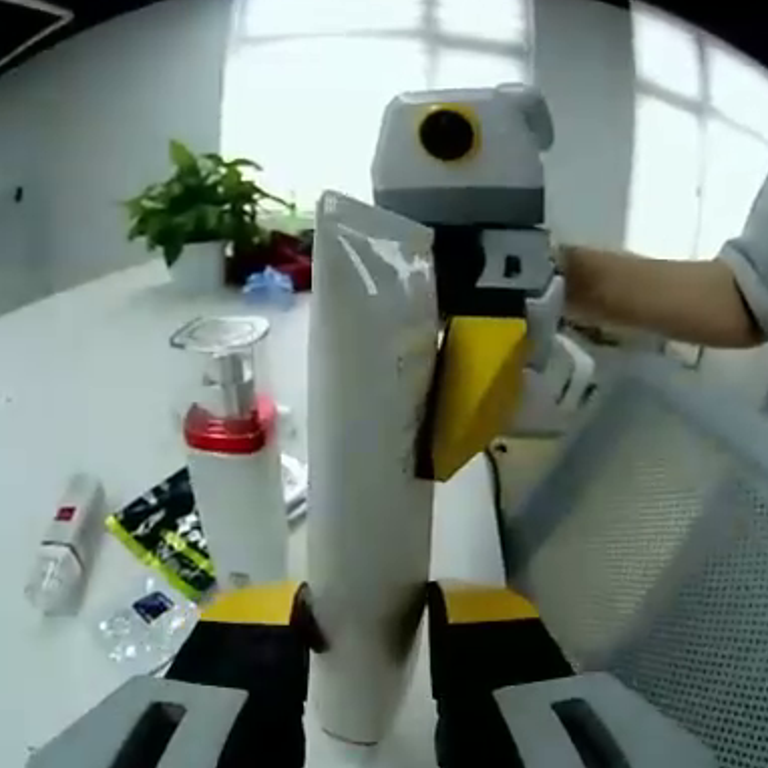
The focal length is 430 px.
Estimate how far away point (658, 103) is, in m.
1.45
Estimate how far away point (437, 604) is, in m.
0.09
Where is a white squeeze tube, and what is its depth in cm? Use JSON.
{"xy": [374, 328], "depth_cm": 7.8}
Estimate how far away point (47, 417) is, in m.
0.41
